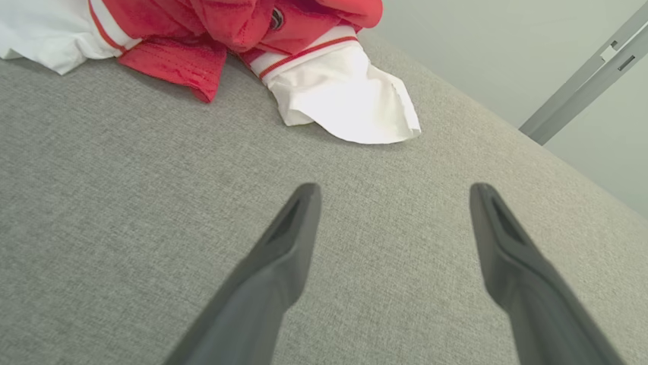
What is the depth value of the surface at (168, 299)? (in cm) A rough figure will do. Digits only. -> 18
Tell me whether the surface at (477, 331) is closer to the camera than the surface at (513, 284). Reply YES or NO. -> NO
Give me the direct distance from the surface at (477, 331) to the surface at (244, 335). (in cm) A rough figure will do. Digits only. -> 20
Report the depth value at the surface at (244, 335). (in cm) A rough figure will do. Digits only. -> 7
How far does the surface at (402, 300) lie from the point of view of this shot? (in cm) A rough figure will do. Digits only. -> 22
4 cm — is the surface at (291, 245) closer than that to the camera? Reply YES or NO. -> NO
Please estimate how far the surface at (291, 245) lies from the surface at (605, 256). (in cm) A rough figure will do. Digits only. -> 39
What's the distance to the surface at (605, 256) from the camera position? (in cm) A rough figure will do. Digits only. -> 33
